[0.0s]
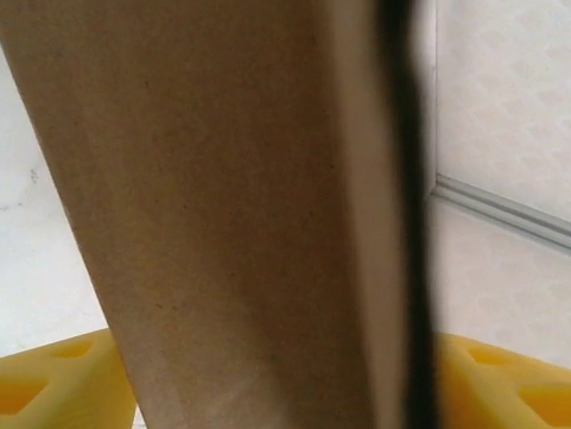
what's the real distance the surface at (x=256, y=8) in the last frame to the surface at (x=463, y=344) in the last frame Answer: 2.6 inches
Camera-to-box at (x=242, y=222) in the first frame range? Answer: 2.6 inches
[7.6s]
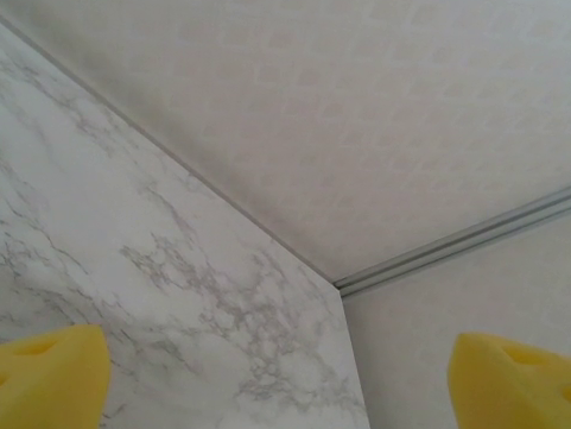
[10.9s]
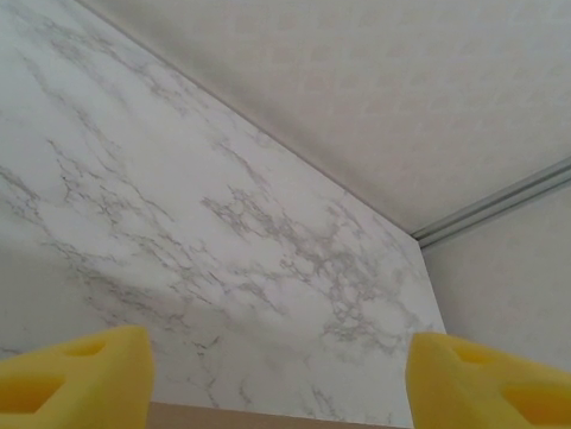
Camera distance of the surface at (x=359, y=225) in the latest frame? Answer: 28.9 inches
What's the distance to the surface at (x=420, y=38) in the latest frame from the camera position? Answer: 22.3 inches
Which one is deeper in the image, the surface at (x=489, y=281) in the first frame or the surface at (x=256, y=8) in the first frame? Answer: The surface at (x=489, y=281) in the first frame
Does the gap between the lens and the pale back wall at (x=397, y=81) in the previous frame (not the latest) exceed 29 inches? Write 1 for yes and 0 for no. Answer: 0
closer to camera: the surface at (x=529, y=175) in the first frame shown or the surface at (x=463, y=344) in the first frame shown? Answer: The surface at (x=463, y=344) in the first frame shown
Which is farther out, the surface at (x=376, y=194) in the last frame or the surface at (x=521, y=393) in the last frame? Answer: The surface at (x=376, y=194) in the last frame
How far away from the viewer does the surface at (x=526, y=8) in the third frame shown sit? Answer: 21.4 inches
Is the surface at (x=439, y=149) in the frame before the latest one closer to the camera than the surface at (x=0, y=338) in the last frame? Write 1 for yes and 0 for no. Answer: 0
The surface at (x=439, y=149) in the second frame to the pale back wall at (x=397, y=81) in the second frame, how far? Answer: 6.3 inches
